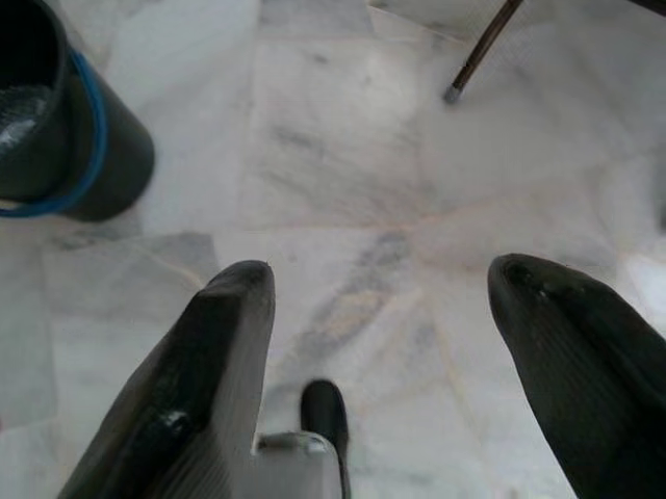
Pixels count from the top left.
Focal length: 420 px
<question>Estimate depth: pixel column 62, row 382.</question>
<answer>Pixel column 62, row 382 is at a depth of 0.751 m.</answer>
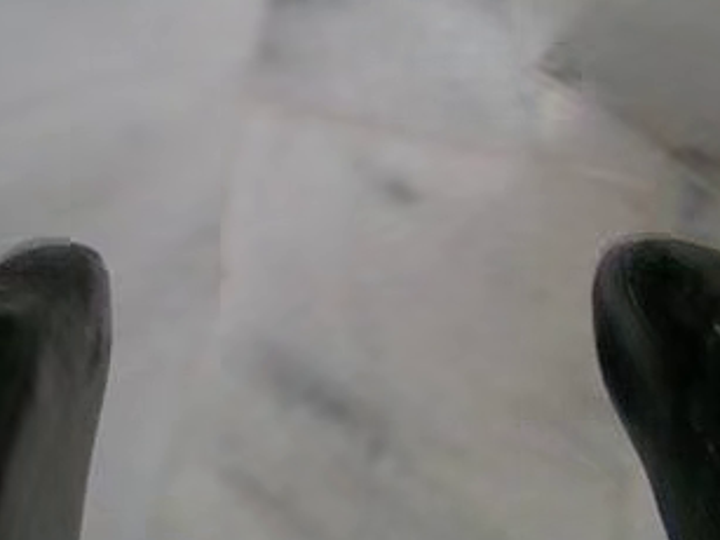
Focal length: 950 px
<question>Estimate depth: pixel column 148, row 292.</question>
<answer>Pixel column 148, row 292 is at a depth of 0.721 m.</answer>
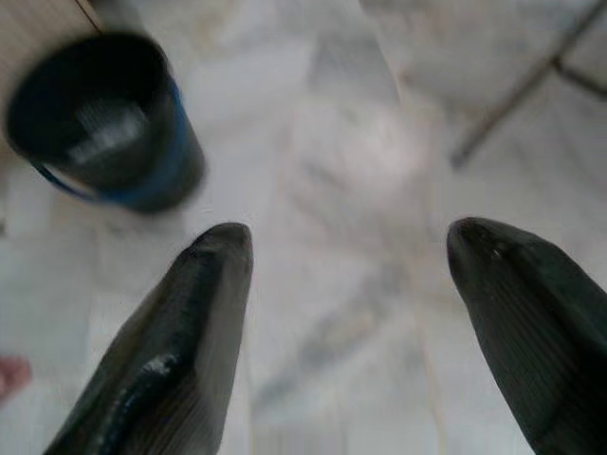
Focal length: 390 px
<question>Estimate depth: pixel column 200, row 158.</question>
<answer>Pixel column 200, row 158 is at a depth of 0.860 m.</answer>
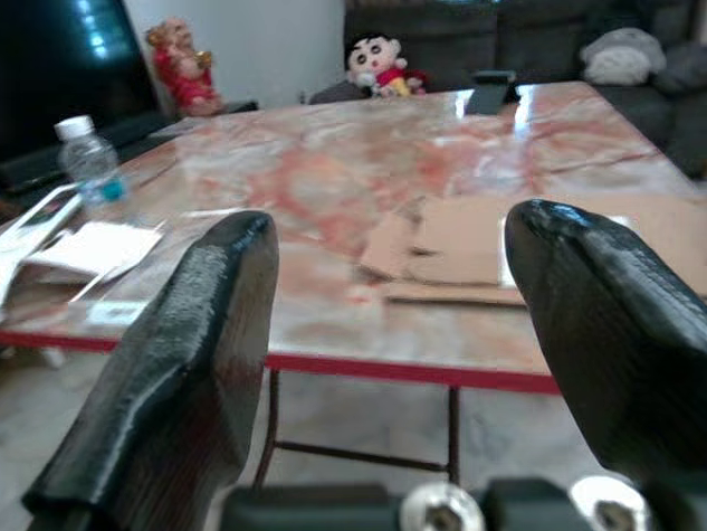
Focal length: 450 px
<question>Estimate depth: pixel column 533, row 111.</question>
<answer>Pixel column 533, row 111 is at a depth of 0.807 m.</answer>
